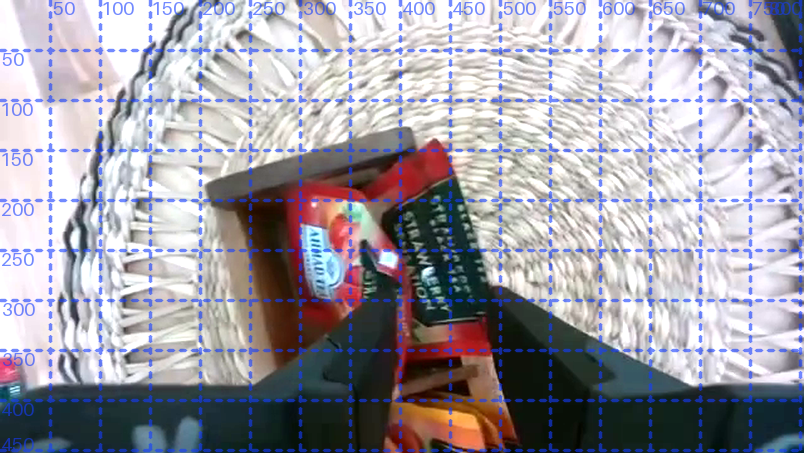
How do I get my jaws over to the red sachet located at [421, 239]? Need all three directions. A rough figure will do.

left: 0 cm; up: 1 cm; forward: 2 cm

